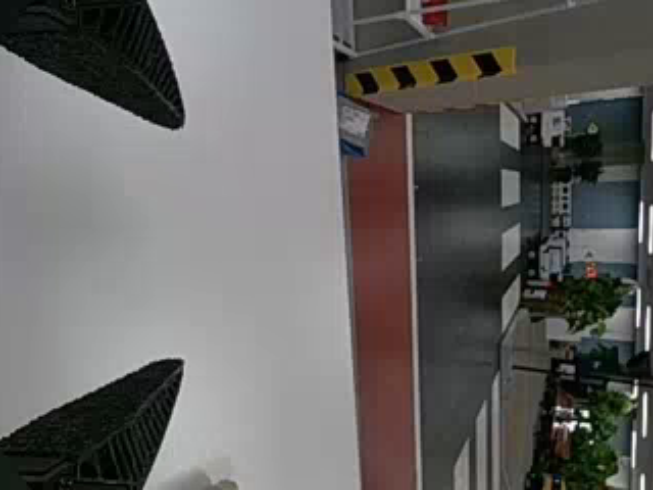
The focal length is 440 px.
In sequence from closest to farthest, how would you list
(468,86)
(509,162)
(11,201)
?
1. (11,201)
2. (468,86)
3. (509,162)

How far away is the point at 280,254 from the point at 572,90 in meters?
2.349

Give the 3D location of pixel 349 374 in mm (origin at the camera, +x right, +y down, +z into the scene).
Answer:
(30, 160, 547)

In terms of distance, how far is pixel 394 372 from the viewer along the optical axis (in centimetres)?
282.5

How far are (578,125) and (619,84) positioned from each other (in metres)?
10.529

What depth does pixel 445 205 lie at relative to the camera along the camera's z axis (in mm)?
3832

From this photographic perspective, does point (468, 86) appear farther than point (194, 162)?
Yes

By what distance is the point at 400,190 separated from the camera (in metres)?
2.880

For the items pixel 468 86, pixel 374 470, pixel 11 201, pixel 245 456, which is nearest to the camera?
pixel 11 201

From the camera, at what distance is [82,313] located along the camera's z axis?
277 mm

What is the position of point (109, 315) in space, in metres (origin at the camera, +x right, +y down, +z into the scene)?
(-0.137, 0.045, 0.290)

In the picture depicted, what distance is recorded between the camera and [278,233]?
425 mm

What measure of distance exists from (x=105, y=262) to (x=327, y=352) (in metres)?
0.281

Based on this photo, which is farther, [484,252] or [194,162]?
[484,252]

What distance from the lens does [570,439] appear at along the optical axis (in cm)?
990.0

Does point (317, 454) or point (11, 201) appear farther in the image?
point (317, 454)

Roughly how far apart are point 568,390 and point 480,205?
9387 millimetres

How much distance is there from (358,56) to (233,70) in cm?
189.4

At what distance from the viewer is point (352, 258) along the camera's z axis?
2280 millimetres

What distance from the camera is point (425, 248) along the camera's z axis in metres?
3.357

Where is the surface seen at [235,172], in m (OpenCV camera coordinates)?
(-0.075, -0.061, 0.377)

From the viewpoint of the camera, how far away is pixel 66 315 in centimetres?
27.0

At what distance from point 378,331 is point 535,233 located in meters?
9.151
